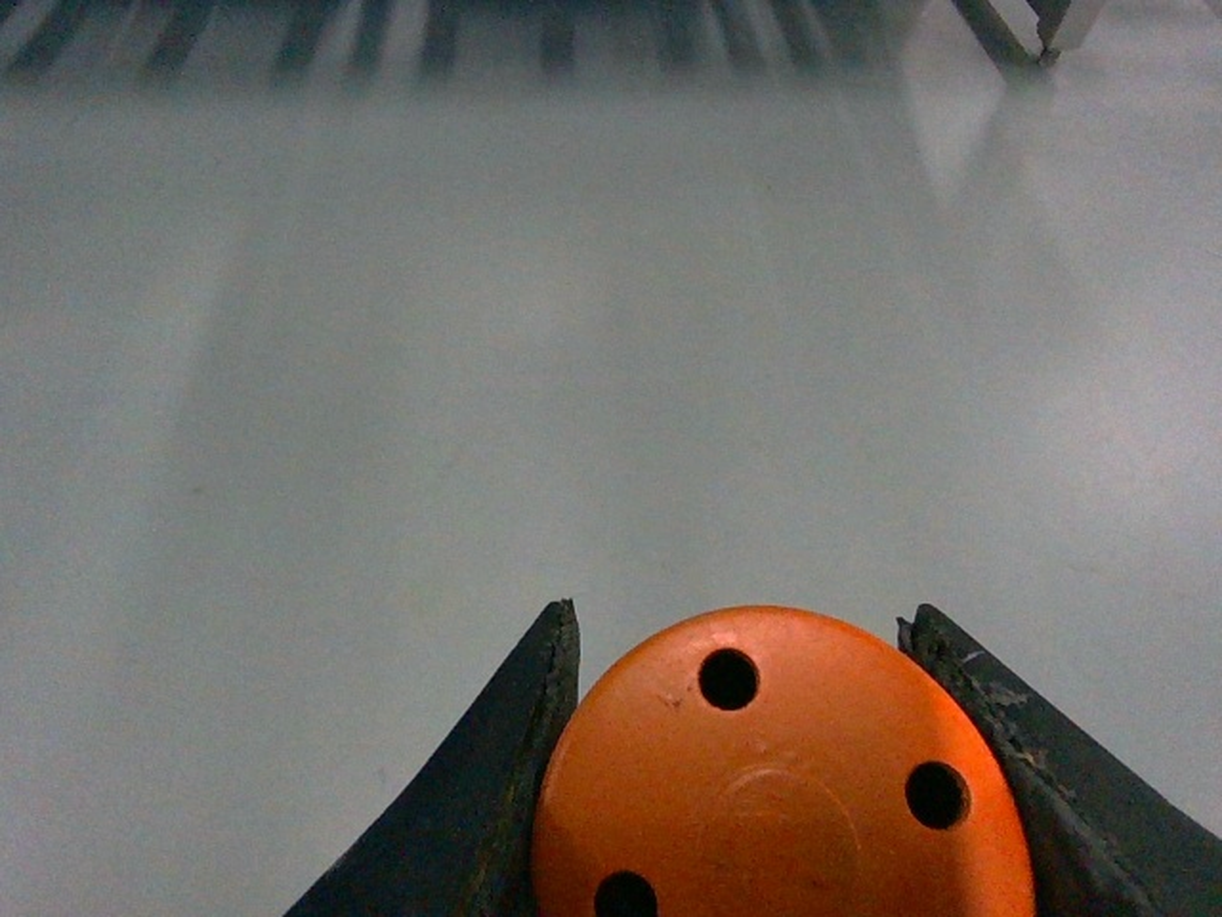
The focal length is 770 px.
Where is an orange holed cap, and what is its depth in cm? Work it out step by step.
Location: (766, 763)
Edge pixels: (552, 762), (995, 762)
Apparent span = 995 - 552 = 443 px
Real span ≈ 4.3 cm
Distance = focal length × real span / apparent span = 770 × 4.3 / 443 = 7.5 cm
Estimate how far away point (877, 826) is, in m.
0.067
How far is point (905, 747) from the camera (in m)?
0.069
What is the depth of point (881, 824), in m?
0.067
